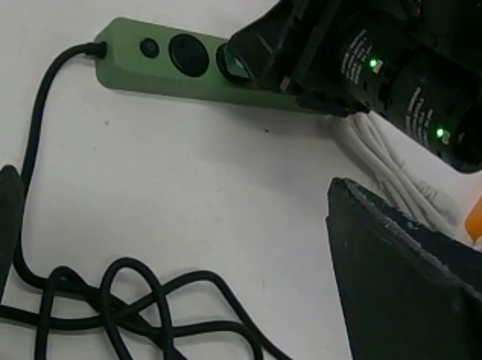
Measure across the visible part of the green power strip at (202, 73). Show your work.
True size ≈ 5.2 cm
Edge pixels: (199, 99), (207, 35)
Size in the image = √((207 - 199)² + (99 - 35)²) = 64 px
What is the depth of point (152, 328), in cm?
37.8
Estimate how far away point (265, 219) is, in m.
0.482
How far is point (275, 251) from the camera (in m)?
0.475
